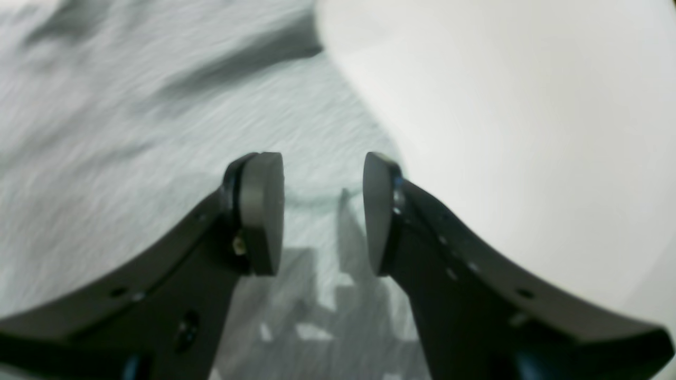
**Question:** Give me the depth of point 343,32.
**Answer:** 19.1 centimetres

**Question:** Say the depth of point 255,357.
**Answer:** 16.6 centimetres

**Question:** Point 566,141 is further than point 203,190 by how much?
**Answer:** 4.0 centimetres

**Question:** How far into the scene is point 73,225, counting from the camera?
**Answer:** 15.8 centimetres

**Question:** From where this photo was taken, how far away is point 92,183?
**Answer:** 16.1 centimetres

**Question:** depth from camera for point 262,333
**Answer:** 16.8 centimetres

